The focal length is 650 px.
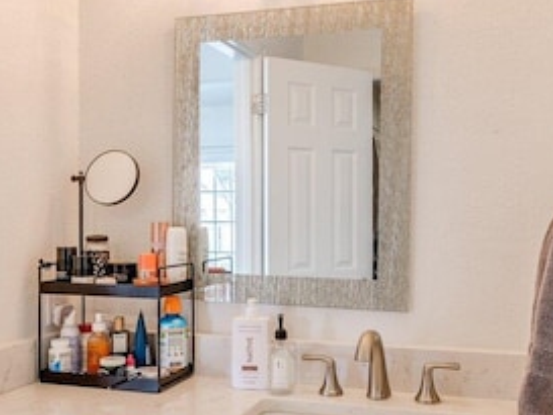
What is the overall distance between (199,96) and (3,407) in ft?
2.63

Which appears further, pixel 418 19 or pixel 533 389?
pixel 418 19

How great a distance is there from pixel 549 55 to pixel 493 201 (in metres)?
0.31

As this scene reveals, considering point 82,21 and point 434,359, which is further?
point 82,21

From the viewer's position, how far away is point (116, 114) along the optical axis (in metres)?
1.66

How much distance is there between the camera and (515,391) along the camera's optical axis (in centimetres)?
131

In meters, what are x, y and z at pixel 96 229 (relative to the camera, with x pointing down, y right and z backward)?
(0.06, -0.46, -1.67)

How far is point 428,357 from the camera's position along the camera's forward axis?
1363mm

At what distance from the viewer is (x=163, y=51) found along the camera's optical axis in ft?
5.32

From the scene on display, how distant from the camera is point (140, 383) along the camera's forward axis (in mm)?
1417

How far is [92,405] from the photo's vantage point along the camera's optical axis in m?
1.32

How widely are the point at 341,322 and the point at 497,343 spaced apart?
0.34 metres

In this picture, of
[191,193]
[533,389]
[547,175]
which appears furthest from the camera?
[191,193]

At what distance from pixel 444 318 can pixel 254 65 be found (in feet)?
2.34

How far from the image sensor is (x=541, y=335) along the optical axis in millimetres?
1004

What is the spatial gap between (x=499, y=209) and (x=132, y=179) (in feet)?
2.82

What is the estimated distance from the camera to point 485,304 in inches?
53.3

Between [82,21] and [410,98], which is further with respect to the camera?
[82,21]

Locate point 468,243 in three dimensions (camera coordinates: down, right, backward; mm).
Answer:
(78, 408, -1369)

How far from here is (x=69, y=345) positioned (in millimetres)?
1512

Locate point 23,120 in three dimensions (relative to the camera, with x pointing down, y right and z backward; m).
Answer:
(-0.20, -0.58, -1.51)

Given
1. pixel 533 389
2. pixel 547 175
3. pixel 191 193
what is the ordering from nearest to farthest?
pixel 533 389, pixel 547 175, pixel 191 193

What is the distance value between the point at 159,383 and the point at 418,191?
0.70 metres
